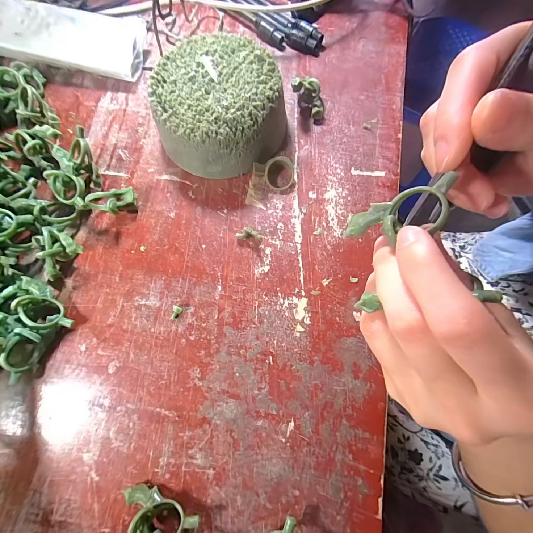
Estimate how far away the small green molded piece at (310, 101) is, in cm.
22.9
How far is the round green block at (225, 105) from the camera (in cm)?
21.3
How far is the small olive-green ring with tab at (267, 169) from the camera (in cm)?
21.4
